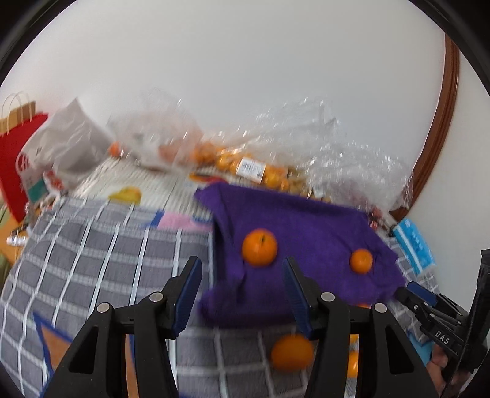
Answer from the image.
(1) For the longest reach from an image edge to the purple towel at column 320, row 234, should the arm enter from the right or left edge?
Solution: left
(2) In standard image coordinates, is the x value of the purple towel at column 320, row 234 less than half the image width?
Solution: no
